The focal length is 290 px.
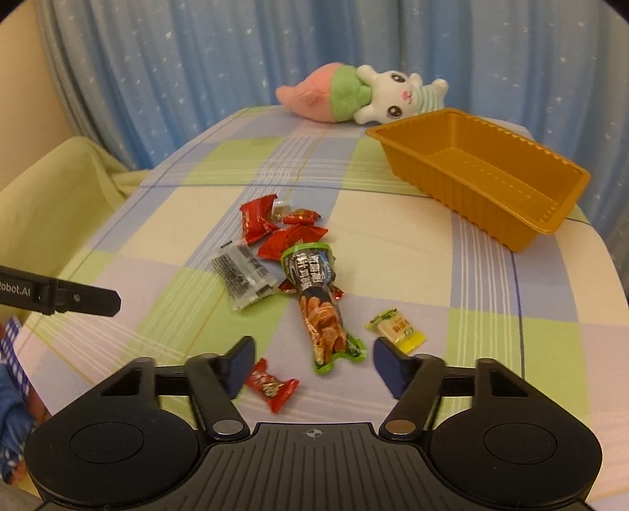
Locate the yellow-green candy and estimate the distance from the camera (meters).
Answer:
(397, 327), 0.223 meters

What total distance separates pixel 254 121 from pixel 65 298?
66.1 centimetres

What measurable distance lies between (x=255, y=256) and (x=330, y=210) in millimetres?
110

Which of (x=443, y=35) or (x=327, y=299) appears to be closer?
(x=327, y=299)

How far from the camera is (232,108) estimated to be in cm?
85.2

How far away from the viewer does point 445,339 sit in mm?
221

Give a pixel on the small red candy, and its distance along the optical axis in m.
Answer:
(271, 386), 0.199 m

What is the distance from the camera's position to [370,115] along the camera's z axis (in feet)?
1.67

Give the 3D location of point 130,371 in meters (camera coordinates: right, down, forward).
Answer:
(-0.056, 0.031, 0.074)

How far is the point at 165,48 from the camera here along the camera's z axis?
2.242 ft

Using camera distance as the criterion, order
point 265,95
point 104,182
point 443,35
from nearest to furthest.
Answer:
point 443,35 < point 265,95 < point 104,182

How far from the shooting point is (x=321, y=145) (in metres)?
0.49

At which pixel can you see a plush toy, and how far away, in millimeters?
(362, 96), 493 millimeters

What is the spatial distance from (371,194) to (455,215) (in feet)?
0.37

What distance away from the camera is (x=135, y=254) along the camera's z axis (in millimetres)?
361

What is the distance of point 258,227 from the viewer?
322mm

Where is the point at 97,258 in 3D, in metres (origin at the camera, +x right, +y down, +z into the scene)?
(-0.339, -0.021, 0.375)

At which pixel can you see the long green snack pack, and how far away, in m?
[320,310], 0.220 m

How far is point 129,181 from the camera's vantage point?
1104mm

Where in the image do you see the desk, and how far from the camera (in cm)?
(491, 299), 23.7 cm

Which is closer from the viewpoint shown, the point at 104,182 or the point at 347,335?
the point at 347,335

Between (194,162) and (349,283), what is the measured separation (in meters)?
0.45
